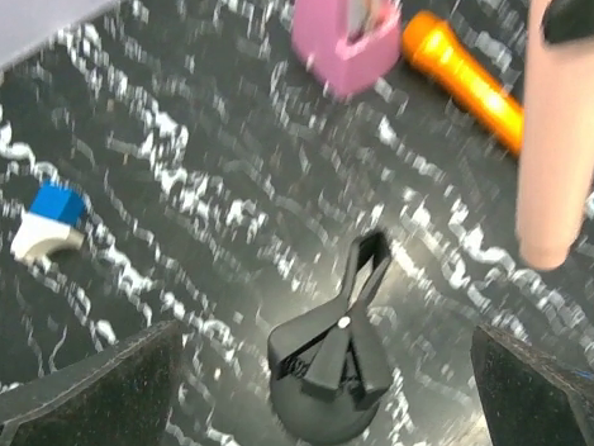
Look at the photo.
Question: Would you say the smooth cylindrical handle at (571, 79) is less than 200 millimeters from the gripper's fingertips?
Answer: Yes

